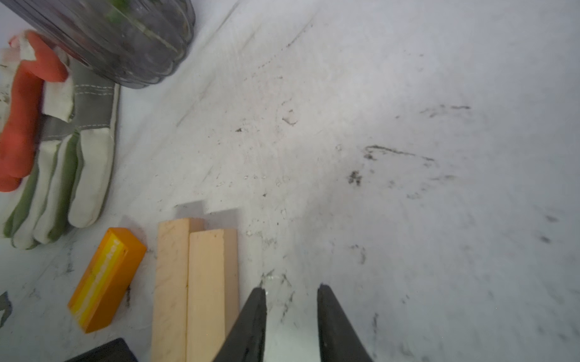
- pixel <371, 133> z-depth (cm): 12.2
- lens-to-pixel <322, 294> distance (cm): 8.6
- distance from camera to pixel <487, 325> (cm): 9.2
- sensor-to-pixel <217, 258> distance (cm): 12.0
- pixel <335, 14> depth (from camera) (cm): 14.4
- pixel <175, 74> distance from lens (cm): 18.2
